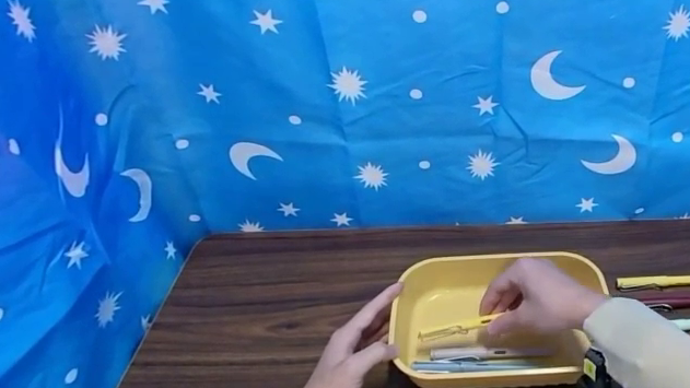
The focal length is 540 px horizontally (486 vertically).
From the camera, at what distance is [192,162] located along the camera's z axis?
778mm

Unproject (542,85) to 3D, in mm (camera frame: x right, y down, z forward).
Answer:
(226, -141, 594)

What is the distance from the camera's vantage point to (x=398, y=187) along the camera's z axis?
0.740m

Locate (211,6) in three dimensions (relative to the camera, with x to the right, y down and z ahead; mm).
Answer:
(-136, -220, 609)

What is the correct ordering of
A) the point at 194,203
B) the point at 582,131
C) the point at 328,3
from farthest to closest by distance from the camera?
the point at 194,203
the point at 582,131
the point at 328,3

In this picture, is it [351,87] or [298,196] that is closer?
[351,87]

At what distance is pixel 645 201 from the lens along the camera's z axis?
675 mm

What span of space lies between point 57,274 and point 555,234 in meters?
0.557

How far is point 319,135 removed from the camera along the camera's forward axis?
701 millimetres

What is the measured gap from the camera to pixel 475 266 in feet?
2.137

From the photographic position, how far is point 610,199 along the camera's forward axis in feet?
2.253

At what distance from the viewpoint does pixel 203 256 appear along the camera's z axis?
83.5 cm

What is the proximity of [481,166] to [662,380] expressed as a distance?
37.1 centimetres

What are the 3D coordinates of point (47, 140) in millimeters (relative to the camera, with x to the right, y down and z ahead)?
(-257, -57, 576)

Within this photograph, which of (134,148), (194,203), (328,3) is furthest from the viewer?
(194,203)

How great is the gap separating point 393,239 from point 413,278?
0.128 m

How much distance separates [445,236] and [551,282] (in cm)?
28.5

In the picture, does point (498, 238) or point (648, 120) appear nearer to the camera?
point (648, 120)

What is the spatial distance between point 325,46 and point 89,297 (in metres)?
0.356

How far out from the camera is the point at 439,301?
2.154 ft

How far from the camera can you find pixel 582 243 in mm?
694

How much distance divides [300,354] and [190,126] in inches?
13.13

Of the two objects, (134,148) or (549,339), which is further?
(134,148)
